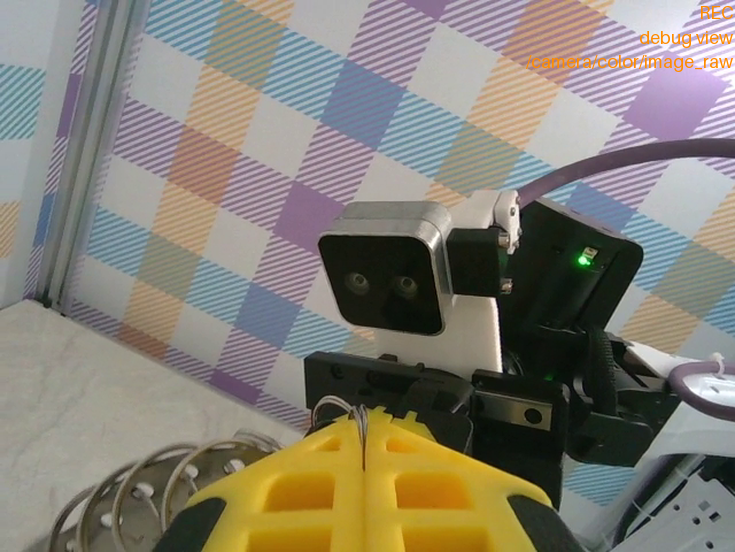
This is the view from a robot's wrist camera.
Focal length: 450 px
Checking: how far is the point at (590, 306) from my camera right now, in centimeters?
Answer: 23
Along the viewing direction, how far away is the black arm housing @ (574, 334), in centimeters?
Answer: 23
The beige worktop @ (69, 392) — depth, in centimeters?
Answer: 57
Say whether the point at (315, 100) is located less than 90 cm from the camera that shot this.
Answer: yes
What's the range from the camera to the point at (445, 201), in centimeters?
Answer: 63
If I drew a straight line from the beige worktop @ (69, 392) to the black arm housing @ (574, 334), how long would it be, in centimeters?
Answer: 61
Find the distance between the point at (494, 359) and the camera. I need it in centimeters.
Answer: 18
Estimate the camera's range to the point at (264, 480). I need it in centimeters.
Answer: 7
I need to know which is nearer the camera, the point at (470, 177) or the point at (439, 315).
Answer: point at (439, 315)
